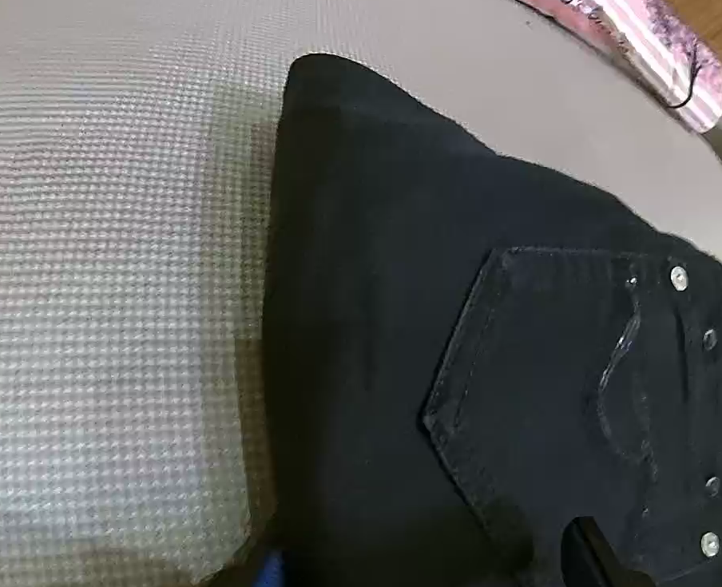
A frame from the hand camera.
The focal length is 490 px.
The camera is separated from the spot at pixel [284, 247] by 4.9 inches.
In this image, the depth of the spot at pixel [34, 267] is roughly 4.5 inches.
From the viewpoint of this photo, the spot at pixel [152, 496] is 4.1 inches away.
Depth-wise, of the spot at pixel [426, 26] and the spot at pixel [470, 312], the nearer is the spot at pixel [470, 312].
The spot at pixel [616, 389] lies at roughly 5.6 inches from the camera.
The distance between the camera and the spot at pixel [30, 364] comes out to 4.1 inches.
